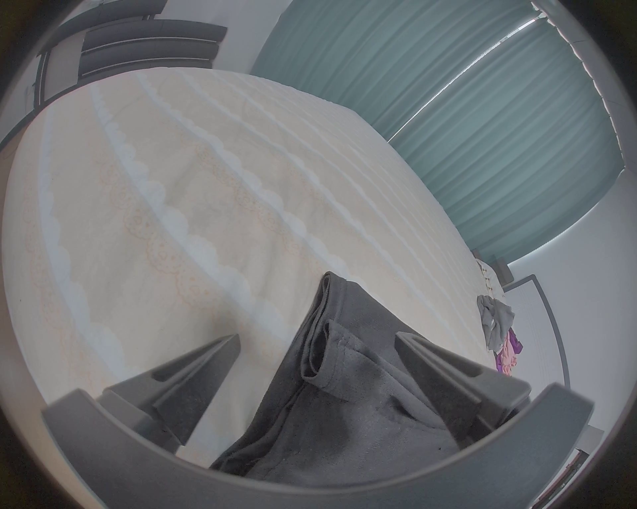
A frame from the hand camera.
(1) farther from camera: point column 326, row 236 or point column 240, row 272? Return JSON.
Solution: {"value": "point column 326, row 236"}
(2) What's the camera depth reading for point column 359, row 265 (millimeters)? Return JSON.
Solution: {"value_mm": 180}
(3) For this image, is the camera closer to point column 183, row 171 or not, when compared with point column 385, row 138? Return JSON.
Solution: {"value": true}
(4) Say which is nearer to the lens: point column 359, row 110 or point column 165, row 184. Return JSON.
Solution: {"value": "point column 165, row 184"}
